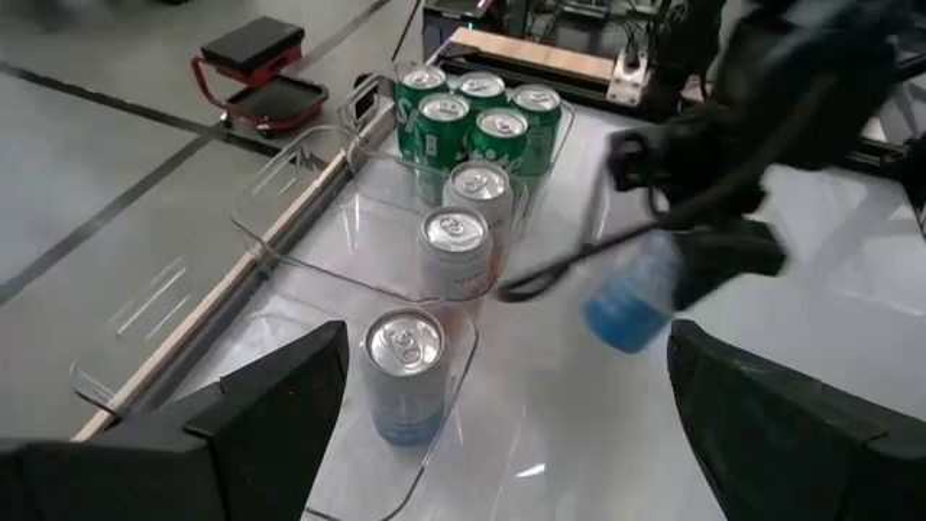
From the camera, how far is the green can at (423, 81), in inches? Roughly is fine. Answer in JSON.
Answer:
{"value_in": 21}
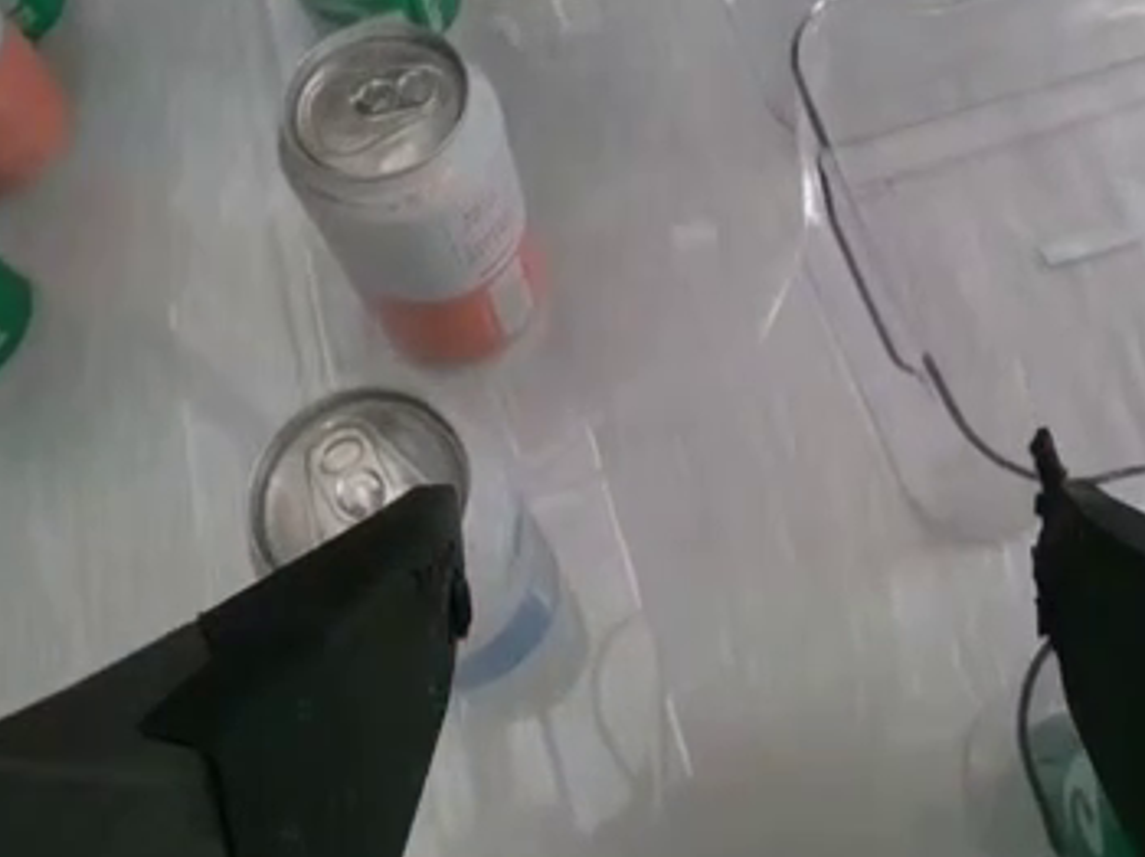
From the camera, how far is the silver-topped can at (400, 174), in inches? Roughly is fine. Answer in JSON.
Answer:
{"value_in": 12}
